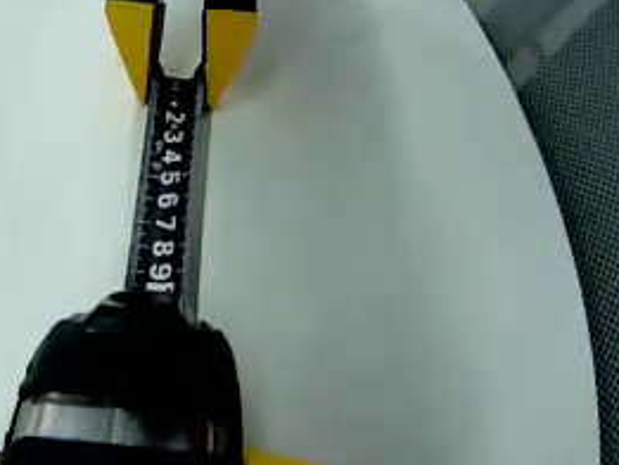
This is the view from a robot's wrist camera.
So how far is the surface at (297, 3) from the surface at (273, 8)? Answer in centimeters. 1.8cm
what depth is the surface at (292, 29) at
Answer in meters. 0.264m
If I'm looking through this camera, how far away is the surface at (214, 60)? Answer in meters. 0.197m
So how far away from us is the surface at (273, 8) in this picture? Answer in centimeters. 27.0cm
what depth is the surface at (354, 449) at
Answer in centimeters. 16.1cm
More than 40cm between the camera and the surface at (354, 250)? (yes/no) no
